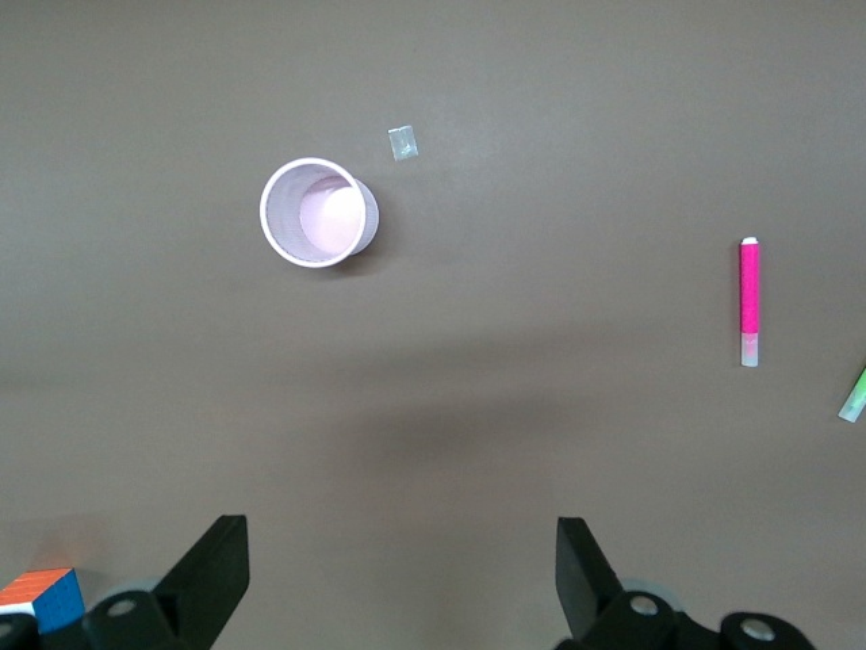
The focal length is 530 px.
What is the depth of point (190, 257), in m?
0.54
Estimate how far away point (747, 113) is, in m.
0.50
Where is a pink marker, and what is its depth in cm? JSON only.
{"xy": [748, 301], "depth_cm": 52.7}
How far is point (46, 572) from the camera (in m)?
0.62
